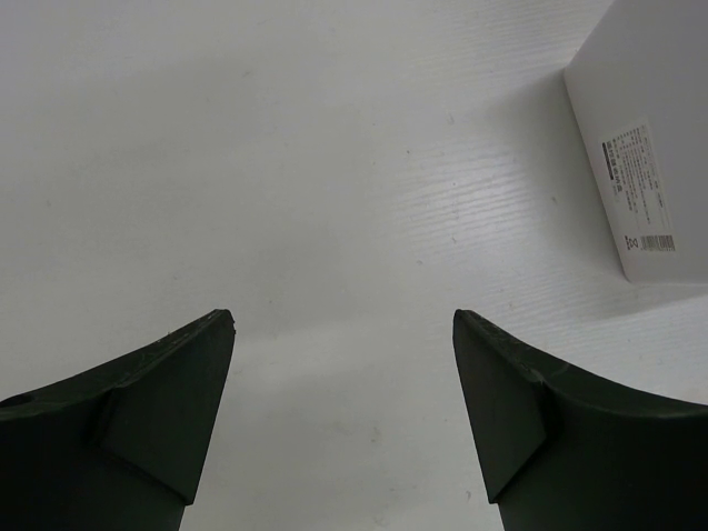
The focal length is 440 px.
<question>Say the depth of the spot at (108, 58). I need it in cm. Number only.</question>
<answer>29</answer>
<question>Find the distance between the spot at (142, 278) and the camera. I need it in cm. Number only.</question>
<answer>27</answer>
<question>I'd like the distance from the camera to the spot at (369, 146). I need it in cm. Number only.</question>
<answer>27</answer>
